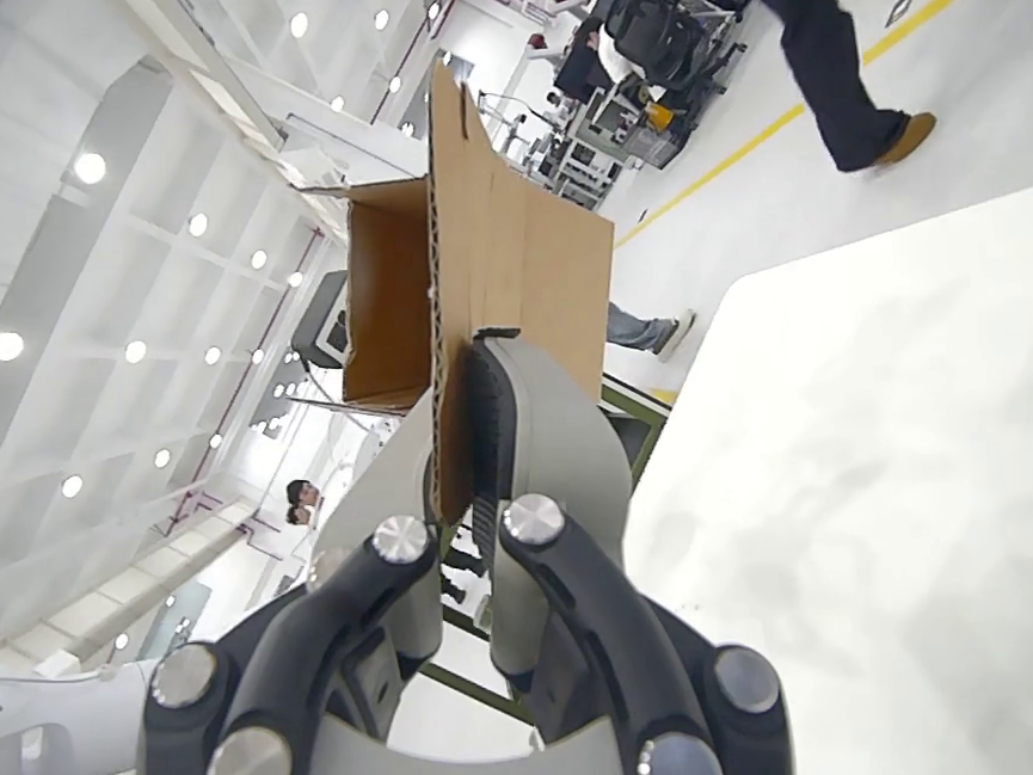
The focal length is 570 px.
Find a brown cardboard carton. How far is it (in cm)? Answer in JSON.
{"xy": [454, 252], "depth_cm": 11.3}
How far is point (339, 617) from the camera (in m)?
0.07
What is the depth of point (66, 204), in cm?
408.2
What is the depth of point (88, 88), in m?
3.83
